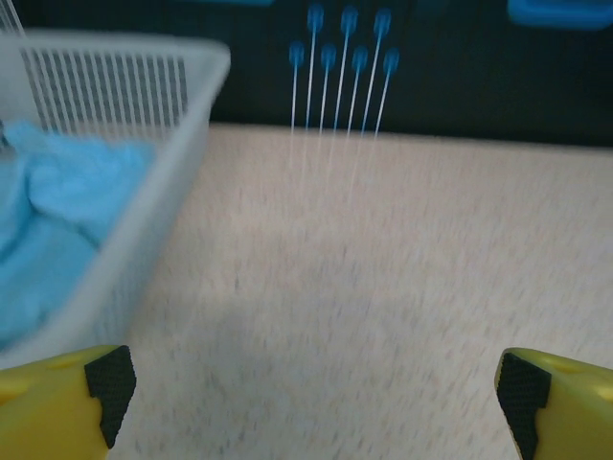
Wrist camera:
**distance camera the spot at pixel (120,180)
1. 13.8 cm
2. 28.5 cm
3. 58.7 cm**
2. 28.5 cm

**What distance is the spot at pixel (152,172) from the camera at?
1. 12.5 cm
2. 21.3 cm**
2. 21.3 cm

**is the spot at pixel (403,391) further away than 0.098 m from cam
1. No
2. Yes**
2. Yes

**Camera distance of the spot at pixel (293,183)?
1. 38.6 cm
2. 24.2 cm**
1. 38.6 cm

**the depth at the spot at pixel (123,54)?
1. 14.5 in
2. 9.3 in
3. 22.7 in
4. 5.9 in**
1. 14.5 in

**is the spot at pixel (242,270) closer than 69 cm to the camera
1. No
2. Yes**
2. Yes

